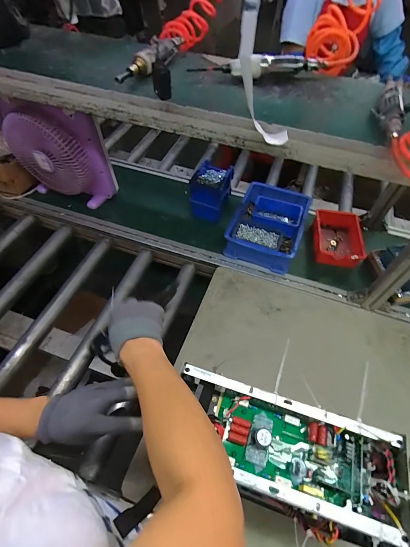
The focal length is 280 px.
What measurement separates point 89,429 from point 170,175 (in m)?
1.009

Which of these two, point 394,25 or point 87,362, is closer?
point 87,362

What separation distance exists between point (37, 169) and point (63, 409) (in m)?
0.802

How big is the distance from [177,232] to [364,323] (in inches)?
25.77

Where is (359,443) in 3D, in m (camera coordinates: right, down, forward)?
(0.224, 0.246, 0.387)

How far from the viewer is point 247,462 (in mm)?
375

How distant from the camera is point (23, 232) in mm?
964

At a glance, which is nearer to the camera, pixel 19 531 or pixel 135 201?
pixel 19 531

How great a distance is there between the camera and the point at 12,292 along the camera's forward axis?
779mm

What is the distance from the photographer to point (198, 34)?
0.901 m

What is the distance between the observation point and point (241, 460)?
37.6 centimetres

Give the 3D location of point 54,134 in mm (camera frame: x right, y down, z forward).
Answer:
(-410, -372, 790)

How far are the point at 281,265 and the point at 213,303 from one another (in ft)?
0.807

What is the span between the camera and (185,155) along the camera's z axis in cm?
146.8

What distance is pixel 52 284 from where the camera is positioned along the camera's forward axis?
4.088 ft

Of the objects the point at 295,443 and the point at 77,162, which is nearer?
the point at 295,443

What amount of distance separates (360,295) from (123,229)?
0.750 metres

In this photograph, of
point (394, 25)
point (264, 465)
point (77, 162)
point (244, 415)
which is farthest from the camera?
point (394, 25)

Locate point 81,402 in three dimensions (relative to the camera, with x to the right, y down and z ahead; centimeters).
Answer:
(-16.9, 17.9, 37.3)

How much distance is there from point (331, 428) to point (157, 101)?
0.682 m

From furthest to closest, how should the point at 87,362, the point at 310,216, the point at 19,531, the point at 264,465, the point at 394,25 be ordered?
the point at 394,25
the point at 310,216
the point at 87,362
the point at 264,465
the point at 19,531

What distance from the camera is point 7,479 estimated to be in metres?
0.177

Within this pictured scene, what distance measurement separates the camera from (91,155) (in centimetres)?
87.0
